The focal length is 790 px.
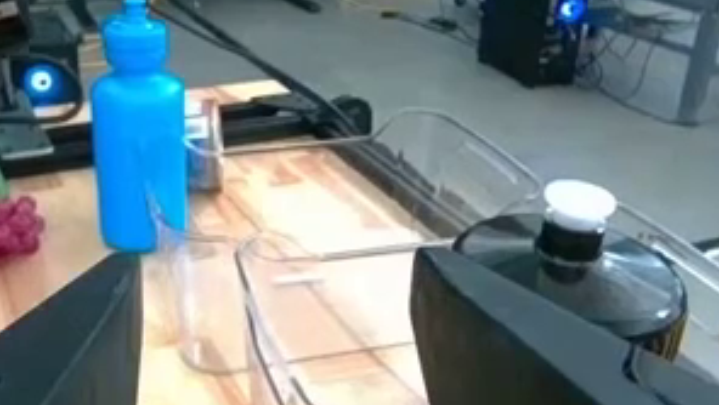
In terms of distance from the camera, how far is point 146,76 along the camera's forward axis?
1.857 ft

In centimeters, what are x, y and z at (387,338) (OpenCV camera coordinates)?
(1.6, 9.2, 55.6)

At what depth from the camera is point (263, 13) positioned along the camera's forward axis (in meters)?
4.838

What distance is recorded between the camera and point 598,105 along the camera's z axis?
3.687 meters

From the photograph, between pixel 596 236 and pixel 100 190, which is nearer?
pixel 596 236

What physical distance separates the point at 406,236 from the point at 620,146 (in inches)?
108.75

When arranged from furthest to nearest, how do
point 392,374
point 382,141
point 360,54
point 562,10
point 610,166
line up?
point 360,54 → point 562,10 → point 610,166 → point 382,141 → point 392,374

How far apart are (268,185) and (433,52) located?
3.620 meters

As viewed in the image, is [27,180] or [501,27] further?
[501,27]

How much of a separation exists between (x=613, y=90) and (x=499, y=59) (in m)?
0.517

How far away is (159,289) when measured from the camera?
0.580 m

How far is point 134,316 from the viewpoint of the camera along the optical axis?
0.318ft

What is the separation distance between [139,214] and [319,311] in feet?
0.524

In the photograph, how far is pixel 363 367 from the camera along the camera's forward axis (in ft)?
1.728

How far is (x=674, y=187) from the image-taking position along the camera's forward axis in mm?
2957

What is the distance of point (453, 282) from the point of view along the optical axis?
0.318ft

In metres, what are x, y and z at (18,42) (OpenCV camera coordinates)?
(-0.244, -0.115, 0.534)
